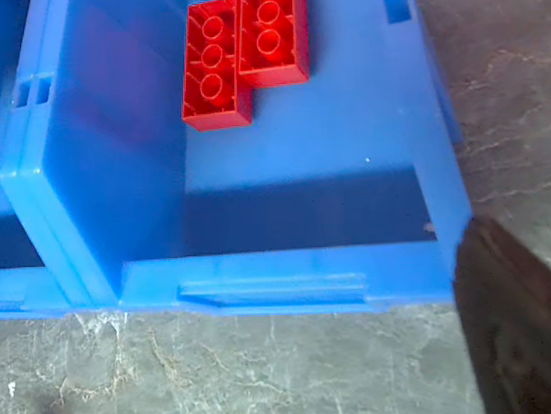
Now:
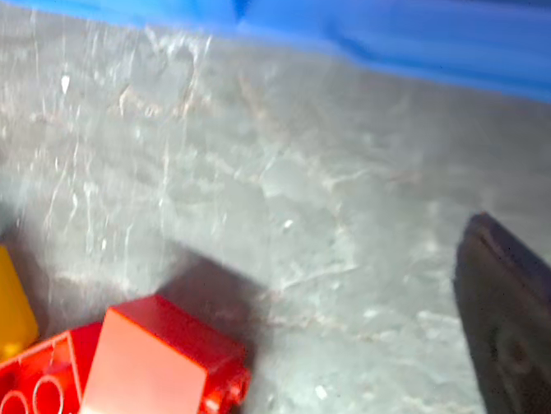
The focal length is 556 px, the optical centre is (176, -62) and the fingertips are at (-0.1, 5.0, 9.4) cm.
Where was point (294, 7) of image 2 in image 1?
[153, 282]
